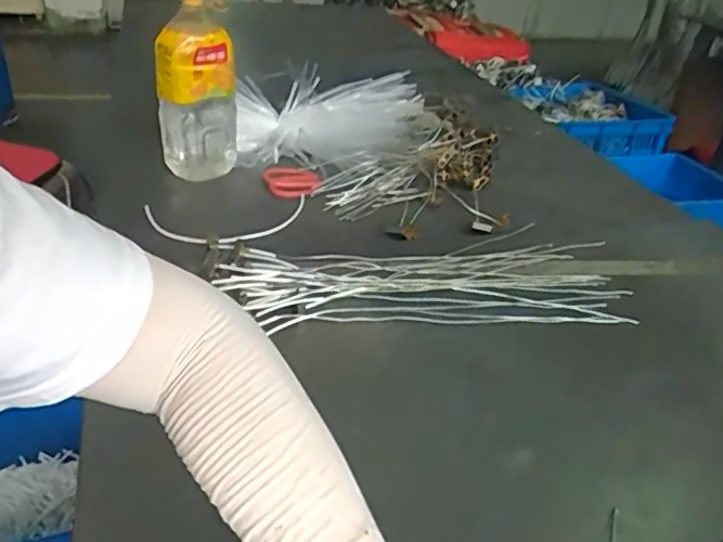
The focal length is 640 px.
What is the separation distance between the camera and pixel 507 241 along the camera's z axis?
1011 mm

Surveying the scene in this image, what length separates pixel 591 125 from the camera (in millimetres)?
2062

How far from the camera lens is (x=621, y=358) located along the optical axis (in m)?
0.79

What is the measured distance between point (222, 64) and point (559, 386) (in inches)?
27.08

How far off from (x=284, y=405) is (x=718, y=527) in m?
0.47

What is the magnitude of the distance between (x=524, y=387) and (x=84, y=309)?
0.54m

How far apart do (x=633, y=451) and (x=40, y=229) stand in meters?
0.59

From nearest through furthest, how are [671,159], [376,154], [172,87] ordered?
[172,87]
[376,154]
[671,159]

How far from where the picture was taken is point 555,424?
0.67 meters

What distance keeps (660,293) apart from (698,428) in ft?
0.98

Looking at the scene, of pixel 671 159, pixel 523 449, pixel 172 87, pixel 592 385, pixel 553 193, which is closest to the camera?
pixel 523 449

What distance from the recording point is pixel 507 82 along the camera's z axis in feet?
7.83

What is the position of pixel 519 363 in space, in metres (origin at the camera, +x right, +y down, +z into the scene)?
(0.183, 0.107, 0.744)

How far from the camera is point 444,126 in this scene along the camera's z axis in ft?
3.71

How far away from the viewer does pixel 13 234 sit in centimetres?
25.7

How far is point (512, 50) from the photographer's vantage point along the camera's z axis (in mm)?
2584

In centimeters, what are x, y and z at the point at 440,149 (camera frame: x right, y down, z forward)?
(13.7, -21.1, 111.2)

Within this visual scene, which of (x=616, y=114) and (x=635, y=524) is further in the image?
(x=616, y=114)

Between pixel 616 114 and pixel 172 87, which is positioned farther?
pixel 616 114

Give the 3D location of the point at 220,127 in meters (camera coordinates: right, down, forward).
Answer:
(-0.235, -0.239, 1.064)

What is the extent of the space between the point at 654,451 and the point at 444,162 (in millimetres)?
619

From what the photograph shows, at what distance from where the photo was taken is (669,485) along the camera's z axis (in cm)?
61.5

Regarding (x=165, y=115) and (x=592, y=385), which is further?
(x=165, y=115)
